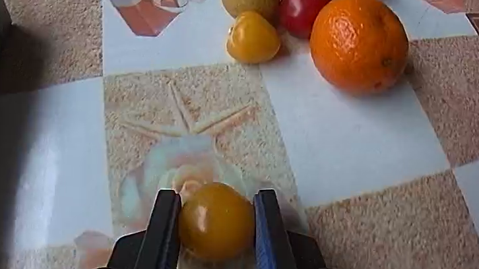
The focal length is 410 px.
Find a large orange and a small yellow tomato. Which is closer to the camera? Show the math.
Large orange: at (359, 45), depth ≈ 13.6 cm
Small yellow tomato: at (215, 219), depth ≈ 10.7 cm
Compare the depths: 10.7 < 13.6
Closer: small yellow tomato
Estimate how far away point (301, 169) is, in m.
0.14
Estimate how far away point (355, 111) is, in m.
0.15
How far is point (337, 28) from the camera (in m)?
0.14
